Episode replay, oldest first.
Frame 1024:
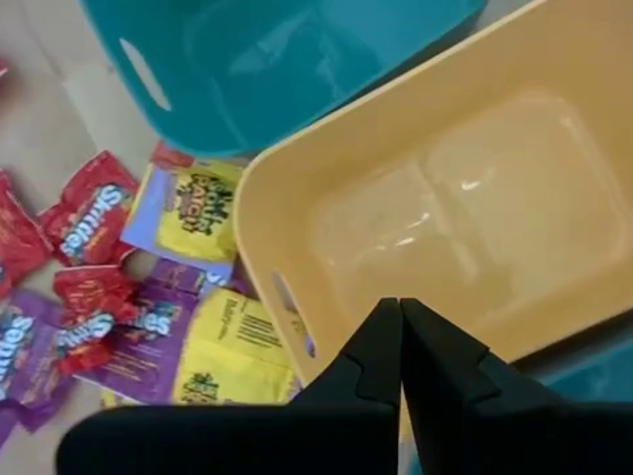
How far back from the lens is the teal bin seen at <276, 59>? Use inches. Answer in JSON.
{"answer_in": 11.1}
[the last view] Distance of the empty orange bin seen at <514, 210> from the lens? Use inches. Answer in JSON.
{"answer_in": 9.5}
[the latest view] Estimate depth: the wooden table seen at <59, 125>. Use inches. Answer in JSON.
{"answer_in": 12.6}
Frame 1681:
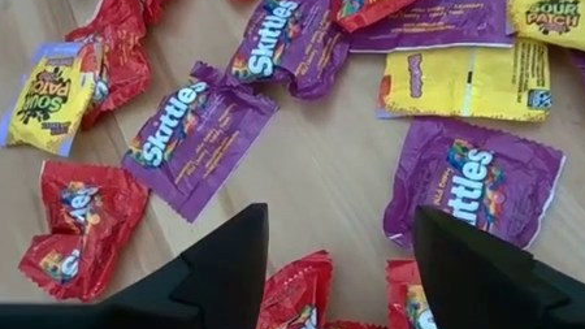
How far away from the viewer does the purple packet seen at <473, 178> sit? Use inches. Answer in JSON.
{"answer_in": 7.7}
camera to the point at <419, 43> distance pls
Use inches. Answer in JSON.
{"answer_in": 8.6}
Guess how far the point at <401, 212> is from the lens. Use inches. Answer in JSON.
{"answer_in": 7.8}
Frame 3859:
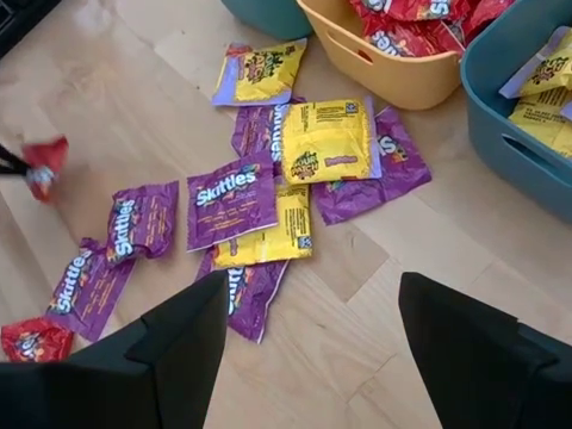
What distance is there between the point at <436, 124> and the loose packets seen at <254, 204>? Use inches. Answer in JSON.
{"answer_in": 6.2}
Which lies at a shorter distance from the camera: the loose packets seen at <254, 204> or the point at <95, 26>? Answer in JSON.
{"answer": "loose packets seen at <254, 204>"}
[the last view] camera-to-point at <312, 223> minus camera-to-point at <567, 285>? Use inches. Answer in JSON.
{"answer_in": 2.5}
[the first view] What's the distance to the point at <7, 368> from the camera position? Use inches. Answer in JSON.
{"answer_in": 11.9}
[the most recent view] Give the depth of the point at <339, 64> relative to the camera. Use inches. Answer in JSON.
{"answer_in": 13.0}
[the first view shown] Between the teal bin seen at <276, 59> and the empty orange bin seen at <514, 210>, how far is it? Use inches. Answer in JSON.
{"answer_in": 7.0}
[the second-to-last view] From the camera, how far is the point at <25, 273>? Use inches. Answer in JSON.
{"answer_in": 9.3}
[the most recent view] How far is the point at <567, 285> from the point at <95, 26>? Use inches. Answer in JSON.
{"answer_in": 21.9}
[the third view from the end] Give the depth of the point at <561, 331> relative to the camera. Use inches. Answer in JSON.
{"answer_in": 7.6}
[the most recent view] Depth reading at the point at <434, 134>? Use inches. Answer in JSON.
{"answer_in": 12.0}
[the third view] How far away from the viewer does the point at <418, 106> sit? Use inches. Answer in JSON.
{"answer_in": 11.8}
